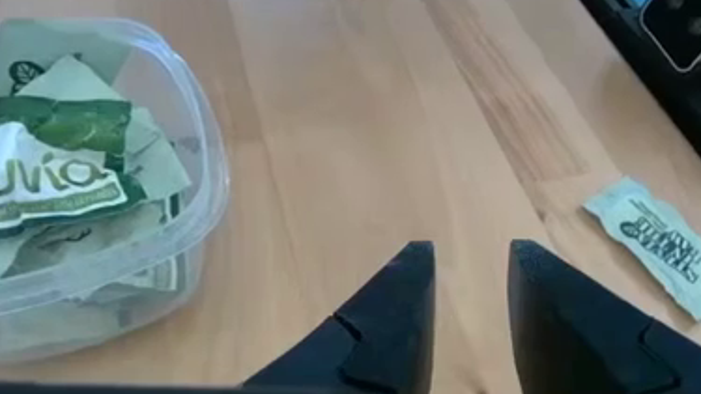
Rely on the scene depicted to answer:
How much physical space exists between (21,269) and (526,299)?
0.122 metres

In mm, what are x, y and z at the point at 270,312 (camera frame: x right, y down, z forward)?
(-25, 36, 195)

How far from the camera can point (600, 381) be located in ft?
0.210

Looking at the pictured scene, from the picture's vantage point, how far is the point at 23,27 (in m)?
0.169

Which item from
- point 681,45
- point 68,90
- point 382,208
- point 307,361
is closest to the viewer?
point 307,361

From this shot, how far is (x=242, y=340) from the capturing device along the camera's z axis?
0.619ft

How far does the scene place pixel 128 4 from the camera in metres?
0.272

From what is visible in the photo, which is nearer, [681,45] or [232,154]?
[232,154]

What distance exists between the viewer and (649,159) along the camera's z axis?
0.831ft

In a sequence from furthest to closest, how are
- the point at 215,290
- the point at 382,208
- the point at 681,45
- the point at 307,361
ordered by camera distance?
the point at 681,45, the point at 382,208, the point at 215,290, the point at 307,361

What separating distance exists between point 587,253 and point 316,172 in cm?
10.6

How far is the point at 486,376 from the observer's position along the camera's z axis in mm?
190

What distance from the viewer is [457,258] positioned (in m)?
0.213

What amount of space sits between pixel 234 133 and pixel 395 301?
0.551 ft

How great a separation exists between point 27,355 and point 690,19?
0.286m

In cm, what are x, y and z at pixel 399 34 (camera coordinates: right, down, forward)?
(2.3, -7.7, 28.1)

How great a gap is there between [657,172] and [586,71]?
0.205 feet

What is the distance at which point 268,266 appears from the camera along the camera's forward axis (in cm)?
20.4

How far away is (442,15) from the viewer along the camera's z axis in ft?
0.965

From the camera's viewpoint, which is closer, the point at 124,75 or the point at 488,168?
the point at 124,75

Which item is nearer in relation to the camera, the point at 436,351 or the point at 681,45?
the point at 436,351

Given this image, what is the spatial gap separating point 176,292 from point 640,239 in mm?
167

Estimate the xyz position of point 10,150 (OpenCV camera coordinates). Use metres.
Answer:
(-0.085, -0.012, 0.157)
